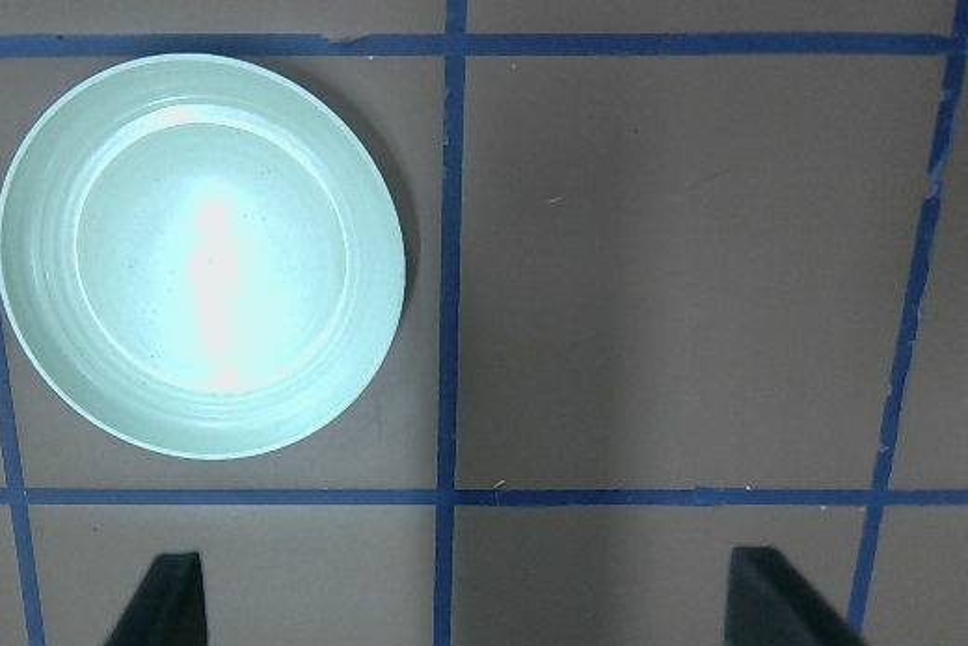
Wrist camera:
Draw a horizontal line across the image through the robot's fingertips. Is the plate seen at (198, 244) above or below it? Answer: above
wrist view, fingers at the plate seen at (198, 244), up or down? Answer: up
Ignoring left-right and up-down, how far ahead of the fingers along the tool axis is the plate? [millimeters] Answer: 288
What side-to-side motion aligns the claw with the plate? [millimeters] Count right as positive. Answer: -120
